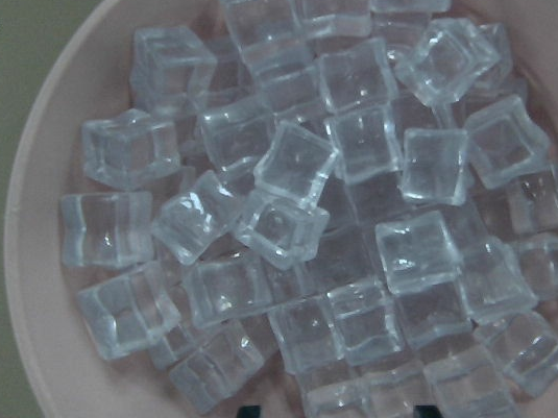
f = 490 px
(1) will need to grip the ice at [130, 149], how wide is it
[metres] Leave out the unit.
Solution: 0.029
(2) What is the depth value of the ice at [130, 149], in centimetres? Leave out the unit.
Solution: 15.7
